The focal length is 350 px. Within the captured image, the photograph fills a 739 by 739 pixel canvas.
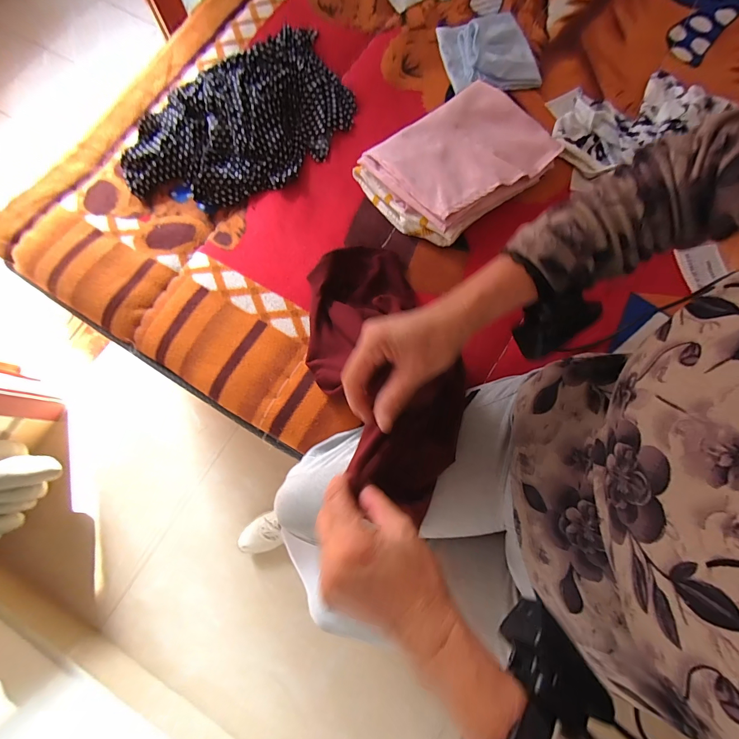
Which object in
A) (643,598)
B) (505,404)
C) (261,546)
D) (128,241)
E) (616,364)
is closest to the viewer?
(643,598)

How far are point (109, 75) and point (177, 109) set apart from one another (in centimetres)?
108.5

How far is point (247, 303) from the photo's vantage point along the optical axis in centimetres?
51.0

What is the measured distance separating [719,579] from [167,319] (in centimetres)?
58.8

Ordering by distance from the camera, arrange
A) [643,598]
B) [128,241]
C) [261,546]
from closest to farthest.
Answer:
[643,598], [128,241], [261,546]

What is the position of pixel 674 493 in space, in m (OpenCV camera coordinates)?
(0.161, 0.065, 0.186)

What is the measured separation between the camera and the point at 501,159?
51.6cm

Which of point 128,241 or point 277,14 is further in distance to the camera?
point 277,14

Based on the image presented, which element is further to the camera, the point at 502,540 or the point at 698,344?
the point at 502,540

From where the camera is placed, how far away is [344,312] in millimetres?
473

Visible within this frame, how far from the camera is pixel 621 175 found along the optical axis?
265 mm

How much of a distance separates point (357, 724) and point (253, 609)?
0.40 metres

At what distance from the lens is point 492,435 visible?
387 mm

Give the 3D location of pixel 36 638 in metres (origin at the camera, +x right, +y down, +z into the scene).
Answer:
(-0.703, 0.569, 0.749)

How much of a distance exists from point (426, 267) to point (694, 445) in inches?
15.72

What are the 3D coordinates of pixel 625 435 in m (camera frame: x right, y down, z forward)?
(0.159, 0.041, 0.220)

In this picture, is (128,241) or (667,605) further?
(128,241)

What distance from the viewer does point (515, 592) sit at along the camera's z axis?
0.37 m

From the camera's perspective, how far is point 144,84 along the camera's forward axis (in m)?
0.60

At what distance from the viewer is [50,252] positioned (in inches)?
20.55

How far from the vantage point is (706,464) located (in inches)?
6.95

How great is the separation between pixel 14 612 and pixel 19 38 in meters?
1.81

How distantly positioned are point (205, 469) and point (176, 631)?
0.36 m
